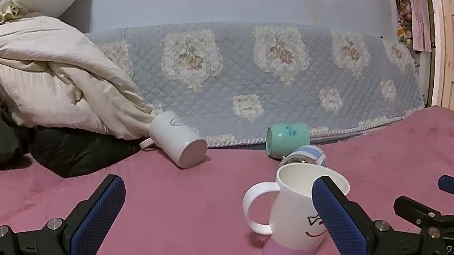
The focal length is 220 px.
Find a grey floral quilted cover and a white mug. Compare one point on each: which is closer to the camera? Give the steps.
Grey floral quilted cover: pixel (272, 74), depth ≈ 68.4 cm
White mug: pixel (178, 140), depth ≈ 42.3 cm
Compare the depths: 42.3 < 68.4
Closer: white mug
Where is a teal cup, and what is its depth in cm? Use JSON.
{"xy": [287, 139], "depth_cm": 47.9}
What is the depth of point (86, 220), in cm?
6.9
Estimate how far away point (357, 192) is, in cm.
32.0
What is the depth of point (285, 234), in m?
0.186
